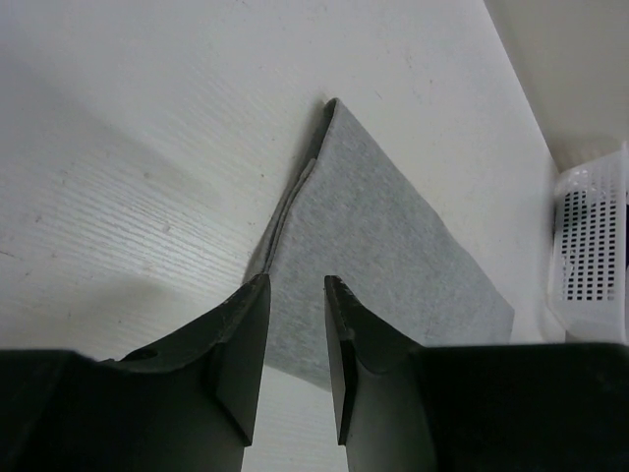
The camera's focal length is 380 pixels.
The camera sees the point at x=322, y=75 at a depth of 0.260 meters.
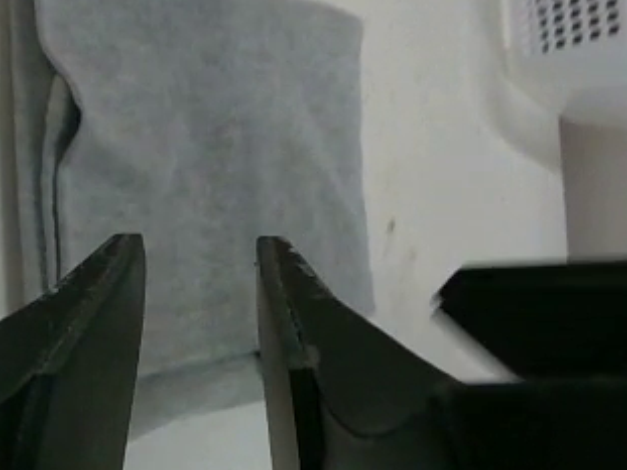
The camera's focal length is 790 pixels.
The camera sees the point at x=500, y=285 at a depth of 0.196 meters.
